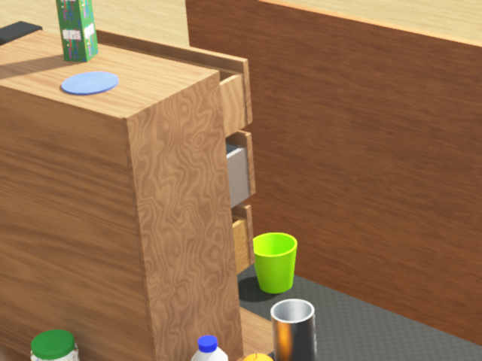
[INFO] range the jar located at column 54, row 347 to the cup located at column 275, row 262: 0.5m
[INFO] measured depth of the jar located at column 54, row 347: 2.0m
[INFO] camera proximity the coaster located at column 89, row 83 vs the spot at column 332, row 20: the coaster located at column 89, row 83
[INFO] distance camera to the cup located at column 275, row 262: 2.3m
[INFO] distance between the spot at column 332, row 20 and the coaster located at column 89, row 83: 0.6m
